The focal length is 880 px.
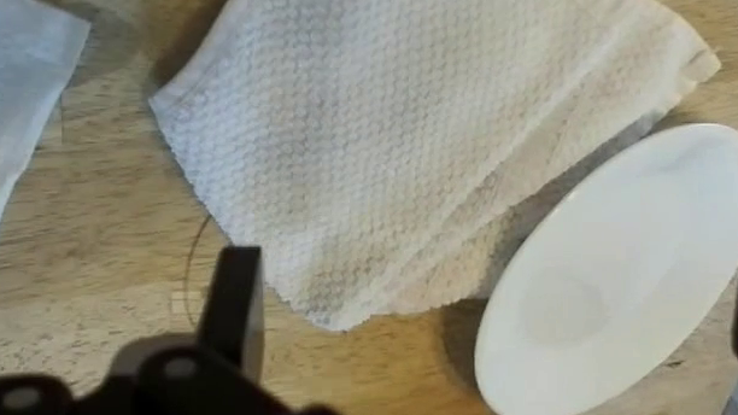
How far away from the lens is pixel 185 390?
0.363 feet

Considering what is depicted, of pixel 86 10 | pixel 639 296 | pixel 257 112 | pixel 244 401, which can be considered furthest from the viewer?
pixel 639 296

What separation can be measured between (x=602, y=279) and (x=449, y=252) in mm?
114

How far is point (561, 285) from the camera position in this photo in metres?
0.431

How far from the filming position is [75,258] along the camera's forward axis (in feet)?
1.041

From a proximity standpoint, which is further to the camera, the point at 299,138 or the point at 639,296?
the point at 639,296

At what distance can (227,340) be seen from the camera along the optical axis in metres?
0.126

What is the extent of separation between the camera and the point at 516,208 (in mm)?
378

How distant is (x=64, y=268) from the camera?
0.318m

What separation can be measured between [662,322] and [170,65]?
31.2cm

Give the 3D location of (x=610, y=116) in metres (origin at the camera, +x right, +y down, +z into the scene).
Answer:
(0.099, -0.038, 0.367)

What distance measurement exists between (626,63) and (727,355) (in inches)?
10.75

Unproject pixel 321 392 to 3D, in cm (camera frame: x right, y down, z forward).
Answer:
(-2.2, 8.6, 41.6)

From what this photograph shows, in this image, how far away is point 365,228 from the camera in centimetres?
33.9

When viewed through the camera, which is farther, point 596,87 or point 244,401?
point 596,87

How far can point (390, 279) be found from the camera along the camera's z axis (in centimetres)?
35.2

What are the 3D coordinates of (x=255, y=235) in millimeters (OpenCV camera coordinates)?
(-42, 10, 324)

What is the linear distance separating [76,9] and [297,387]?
8.26 inches

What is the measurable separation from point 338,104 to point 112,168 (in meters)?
0.081

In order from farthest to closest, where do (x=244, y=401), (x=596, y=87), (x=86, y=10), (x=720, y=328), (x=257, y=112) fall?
1. (x=720, y=328)
2. (x=596, y=87)
3. (x=257, y=112)
4. (x=86, y=10)
5. (x=244, y=401)

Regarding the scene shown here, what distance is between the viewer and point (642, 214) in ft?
1.397

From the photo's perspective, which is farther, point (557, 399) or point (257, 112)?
point (557, 399)

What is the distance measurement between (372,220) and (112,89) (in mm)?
110
